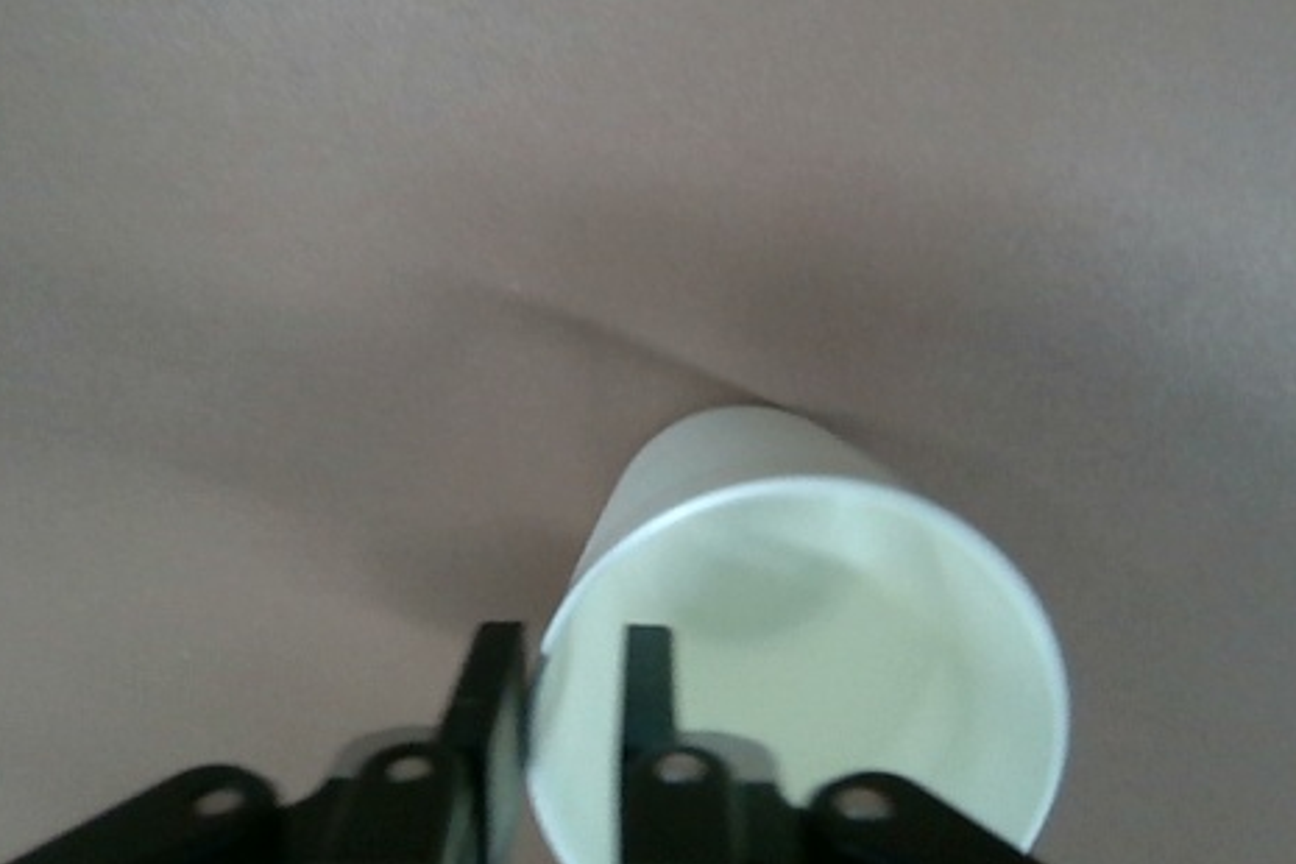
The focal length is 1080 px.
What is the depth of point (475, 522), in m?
0.235
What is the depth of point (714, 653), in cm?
23.7
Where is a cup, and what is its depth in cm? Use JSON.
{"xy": [826, 617], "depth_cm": 23.5}
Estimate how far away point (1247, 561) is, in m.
0.237
